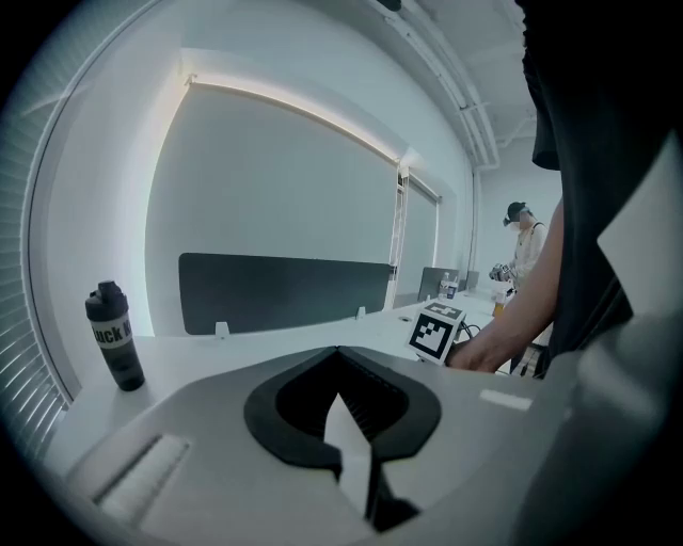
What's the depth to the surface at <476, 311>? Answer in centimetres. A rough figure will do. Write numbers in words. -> ninety centimetres
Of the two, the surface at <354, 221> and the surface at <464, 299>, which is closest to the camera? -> the surface at <354, 221>
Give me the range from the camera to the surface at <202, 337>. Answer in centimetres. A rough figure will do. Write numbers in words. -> thirty-seven centimetres
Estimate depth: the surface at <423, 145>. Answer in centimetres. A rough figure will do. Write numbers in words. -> ninety-four centimetres
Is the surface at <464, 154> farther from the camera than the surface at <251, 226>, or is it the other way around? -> the surface at <464, 154>
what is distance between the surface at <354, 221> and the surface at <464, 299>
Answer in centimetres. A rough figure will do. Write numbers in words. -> one hundred twenty-four centimetres
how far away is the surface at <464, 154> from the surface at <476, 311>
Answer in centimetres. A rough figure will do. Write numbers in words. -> two hundred thirty-one centimetres
